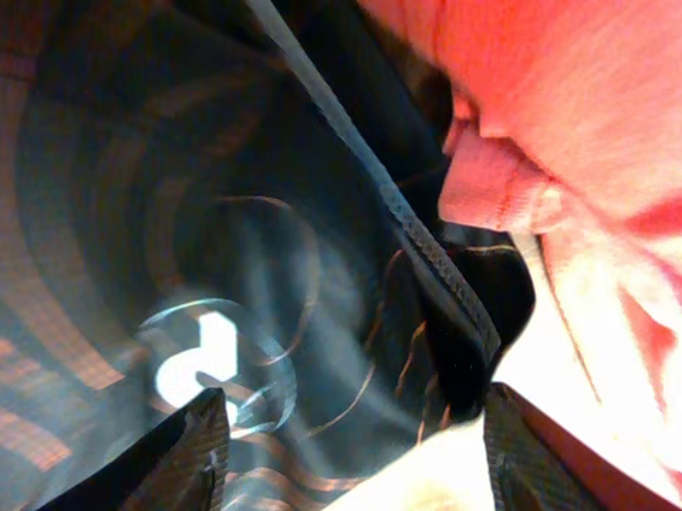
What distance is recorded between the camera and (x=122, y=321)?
0.386ft

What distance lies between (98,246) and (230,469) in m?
0.076

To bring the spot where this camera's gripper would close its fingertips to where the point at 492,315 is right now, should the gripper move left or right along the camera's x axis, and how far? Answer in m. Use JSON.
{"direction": "right", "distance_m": 0.037}

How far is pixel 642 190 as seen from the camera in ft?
0.235

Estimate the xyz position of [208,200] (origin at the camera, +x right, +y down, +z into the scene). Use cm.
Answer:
(-3.0, -1.3, 10.7)

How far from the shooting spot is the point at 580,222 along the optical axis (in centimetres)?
8.4

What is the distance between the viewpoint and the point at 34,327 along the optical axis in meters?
0.116

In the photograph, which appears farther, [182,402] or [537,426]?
[182,402]

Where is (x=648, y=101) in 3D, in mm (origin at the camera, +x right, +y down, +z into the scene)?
(42, -21, 62)

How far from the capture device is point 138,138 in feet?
0.327

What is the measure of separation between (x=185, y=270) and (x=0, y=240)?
40 millimetres

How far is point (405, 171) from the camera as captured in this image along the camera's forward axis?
0.332ft

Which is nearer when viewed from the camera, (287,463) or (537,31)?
(537,31)

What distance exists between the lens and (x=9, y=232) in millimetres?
105

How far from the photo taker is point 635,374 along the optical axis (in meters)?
0.114

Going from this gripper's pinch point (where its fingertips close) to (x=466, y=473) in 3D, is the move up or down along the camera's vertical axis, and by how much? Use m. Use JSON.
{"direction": "down", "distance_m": 0.035}

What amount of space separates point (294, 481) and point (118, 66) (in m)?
0.122

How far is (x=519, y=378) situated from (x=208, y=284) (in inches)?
3.52

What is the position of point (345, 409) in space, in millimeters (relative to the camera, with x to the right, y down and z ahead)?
(2, 43, 130)

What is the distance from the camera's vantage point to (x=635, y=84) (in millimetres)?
61

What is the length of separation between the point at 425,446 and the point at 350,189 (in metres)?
0.084

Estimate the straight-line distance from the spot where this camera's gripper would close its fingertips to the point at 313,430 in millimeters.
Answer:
43

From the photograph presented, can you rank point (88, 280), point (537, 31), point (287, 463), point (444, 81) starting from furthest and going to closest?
point (287, 463), point (88, 280), point (444, 81), point (537, 31)

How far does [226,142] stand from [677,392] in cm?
12.2

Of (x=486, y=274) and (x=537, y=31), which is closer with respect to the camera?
(x=537, y=31)

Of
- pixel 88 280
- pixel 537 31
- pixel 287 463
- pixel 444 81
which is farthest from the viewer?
pixel 287 463

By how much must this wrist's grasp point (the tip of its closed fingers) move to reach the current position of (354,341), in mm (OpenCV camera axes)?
(1, -12, 26)
